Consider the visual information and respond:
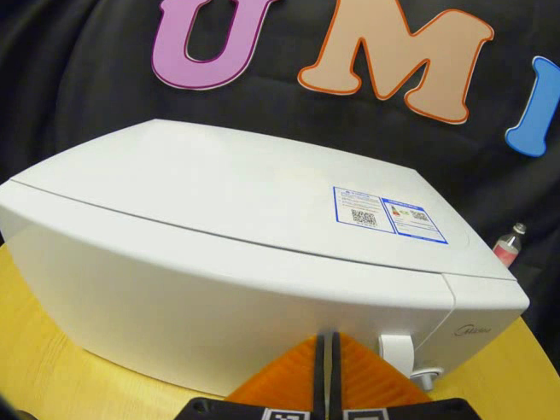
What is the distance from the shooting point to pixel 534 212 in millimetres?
467

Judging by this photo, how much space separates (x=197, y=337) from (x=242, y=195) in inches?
4.06

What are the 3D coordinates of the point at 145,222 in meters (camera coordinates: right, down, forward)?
(-0.070, 0.006, 0.130)

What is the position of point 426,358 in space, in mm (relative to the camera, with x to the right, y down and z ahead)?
(96, 116, 140)

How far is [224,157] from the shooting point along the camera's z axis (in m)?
0.229

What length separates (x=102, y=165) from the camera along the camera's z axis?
0.180 meters

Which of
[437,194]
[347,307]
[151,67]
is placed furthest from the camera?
[151,67]

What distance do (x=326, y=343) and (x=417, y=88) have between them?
0.511 m

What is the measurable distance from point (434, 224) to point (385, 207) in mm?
42

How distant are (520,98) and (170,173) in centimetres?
64.4

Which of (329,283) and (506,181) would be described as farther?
(506,181)

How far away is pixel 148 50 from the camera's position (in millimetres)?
509

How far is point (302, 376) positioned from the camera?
0.091m

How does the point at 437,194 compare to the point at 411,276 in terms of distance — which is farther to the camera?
the point at 437,194

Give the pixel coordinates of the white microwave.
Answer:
(225, 250)

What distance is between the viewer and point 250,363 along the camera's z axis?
15.2 centimetres

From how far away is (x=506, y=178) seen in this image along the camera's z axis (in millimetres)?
452

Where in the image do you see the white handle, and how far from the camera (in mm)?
(396, 352), 116 mm

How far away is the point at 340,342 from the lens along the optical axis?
11.7 centimetres
